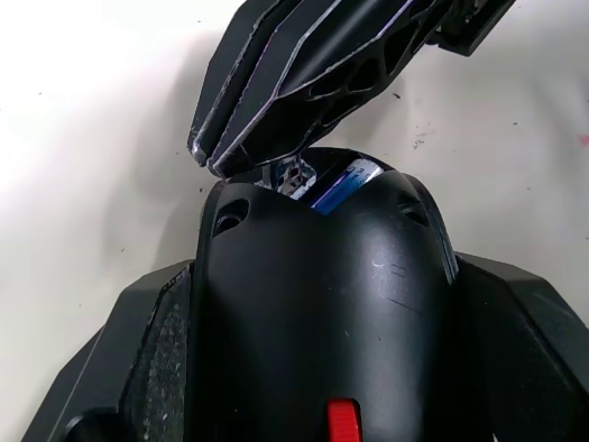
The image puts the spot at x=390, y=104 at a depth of 162 millimeters.
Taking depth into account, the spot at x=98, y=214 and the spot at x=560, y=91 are 172 millimeters apart.
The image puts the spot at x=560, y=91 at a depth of 170 millimeters.
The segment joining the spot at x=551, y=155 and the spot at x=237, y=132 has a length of 115 millimeters.
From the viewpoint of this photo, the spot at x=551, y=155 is 151 millimeters away.
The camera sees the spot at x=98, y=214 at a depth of 129 millimeters.
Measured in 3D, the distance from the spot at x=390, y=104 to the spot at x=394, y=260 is 90 millimeters.
